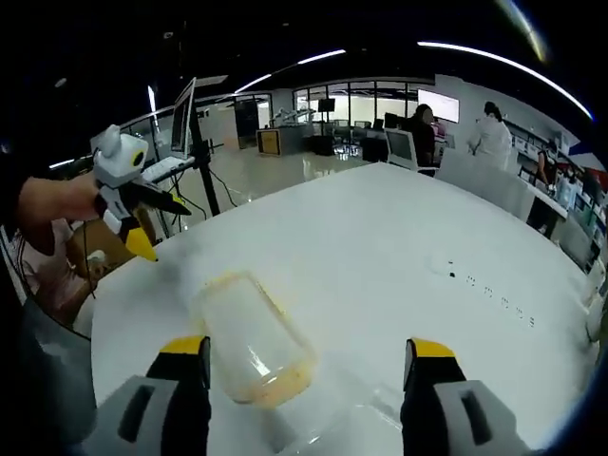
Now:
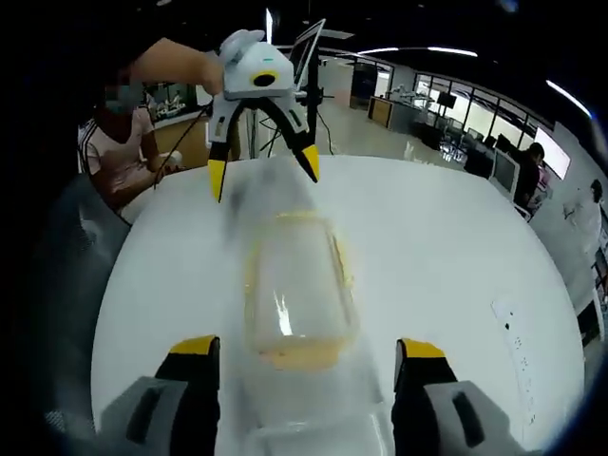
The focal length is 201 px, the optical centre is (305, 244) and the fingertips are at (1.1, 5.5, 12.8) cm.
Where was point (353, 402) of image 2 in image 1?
[345, 400]
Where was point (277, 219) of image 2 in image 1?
[207, 288]
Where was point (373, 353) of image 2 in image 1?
[339, 358]
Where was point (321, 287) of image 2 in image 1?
[266, 327]
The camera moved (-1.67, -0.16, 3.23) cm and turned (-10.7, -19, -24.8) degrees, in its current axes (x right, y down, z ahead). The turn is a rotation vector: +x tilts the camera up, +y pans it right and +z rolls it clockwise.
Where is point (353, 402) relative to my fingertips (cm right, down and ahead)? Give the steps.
In image 1: (345, 400)
Lens distortion: too large to triangulate
Depth: about 13.4 cm
Right of the camera: about 4.3 cm
Down from the camera: about 14.1 cm
From the fingertips = (right, down, depth) - fingertips = (4.3, 14.1, 13.4) - (1.1, 5.5, 12.8) = (3.2, 8.6, 0.6) cm
Between the fingers? no
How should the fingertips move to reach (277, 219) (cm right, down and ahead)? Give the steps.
In image 1: (207, 288)
Lens distortion: small
Corrected for the turn = (207, 288) rotated by (10.7, 19, 24.8) degrees = (279, 221)
Disparity in x = 279 - 277 = 2 px, too small to triangulate
Depth: about 29.3 cm
Right of the camera = (x - centre x) * depth / focal length = (277 - 305) * 29.3 / 201 = -4.1 cm
Down from the camera = (y - centre y) * depth / focal length = (219 - 244) * 29.3 / 201 = -3.6 cm
From the fingertips = (right, down, depth) - fingertips = (-4.1, -3.6, 29.3) - (1.1, 5.5, 12.8) = (-5.2, -9.1, 16.5) cm
Between the fingers? no
